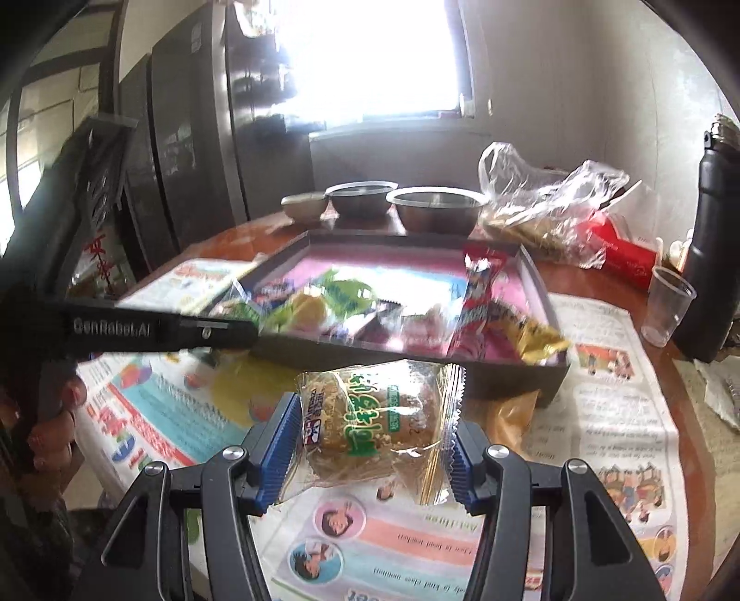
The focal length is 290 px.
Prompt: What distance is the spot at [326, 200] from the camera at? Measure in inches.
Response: The spot at [326, 200] sits about 23.2 in away.

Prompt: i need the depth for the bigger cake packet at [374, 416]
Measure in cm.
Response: About 10.1 cm from the camera.

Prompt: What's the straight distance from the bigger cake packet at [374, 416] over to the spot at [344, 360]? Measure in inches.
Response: Around 3.7 in, point to point.

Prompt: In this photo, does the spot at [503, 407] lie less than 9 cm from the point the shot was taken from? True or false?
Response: false

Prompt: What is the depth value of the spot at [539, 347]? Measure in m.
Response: I'd say 0.160 m.

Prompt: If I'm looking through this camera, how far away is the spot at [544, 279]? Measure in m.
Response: It's 0.320 m away.

